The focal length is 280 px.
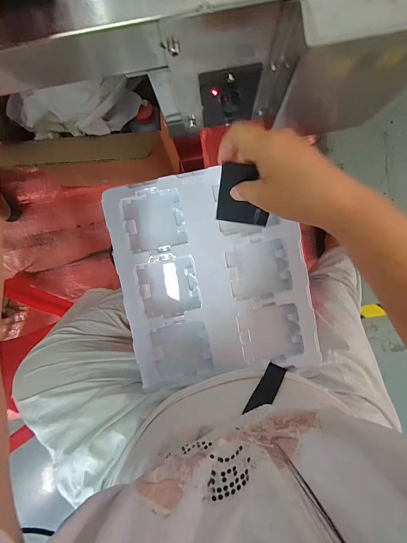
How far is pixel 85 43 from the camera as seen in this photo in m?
0.373

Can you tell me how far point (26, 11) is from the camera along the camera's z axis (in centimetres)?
23.4

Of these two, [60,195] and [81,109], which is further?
[60,195]

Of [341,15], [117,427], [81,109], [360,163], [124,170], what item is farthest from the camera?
[360,163]

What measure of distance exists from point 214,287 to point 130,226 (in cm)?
15.6

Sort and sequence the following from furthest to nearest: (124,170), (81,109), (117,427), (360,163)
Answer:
(360,163) > (124,170) > (81,109) > (117,427)

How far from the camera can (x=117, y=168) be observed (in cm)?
88.0

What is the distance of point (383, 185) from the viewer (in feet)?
3.112

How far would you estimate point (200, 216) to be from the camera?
1.386 ft

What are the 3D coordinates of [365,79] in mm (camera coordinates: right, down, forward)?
(516, -607, 899)

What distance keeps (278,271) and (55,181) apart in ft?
2.469

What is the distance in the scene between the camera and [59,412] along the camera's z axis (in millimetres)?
428

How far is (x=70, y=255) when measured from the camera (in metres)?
1.026

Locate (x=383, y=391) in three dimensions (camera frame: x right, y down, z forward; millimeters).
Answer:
(291, 194, 445)

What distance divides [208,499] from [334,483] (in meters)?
0.082

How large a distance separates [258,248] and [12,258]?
92.2 cm

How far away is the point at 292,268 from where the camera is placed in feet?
1.379

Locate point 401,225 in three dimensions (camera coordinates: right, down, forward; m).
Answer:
(0.156, -0.036, 0.220)

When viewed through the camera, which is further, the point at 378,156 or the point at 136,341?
the point at 378,156

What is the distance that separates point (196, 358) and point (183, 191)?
0.255m

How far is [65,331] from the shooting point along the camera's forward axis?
0.513 meters

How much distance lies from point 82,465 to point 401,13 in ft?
1.920

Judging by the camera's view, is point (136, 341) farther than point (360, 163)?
No
